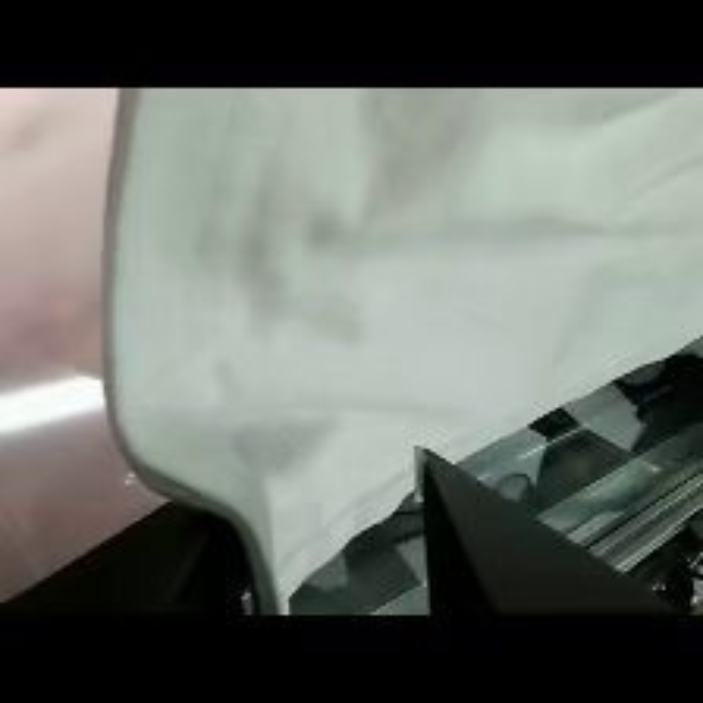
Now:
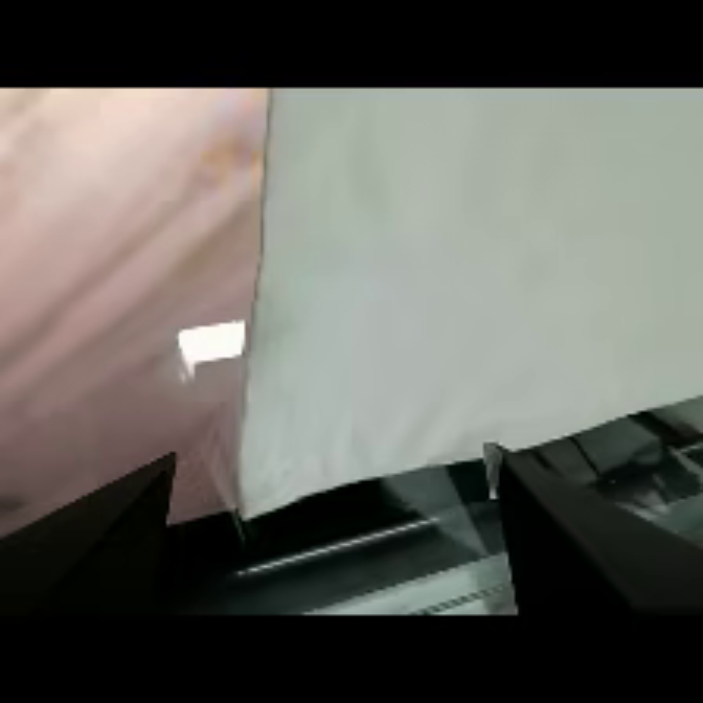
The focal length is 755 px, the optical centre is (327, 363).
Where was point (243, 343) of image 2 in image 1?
moved
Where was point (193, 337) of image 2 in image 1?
moved
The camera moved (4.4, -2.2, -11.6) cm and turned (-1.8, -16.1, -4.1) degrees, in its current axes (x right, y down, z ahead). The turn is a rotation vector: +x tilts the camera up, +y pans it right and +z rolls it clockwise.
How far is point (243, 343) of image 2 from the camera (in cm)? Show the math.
Match in image 1: it moved, so can't triangulate
Depth by eye ≈ 23.9 cm
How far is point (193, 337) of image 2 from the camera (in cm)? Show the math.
Match in image 1: it moved, so can't triangulate
Depth by eye ≈ 23.2 cm
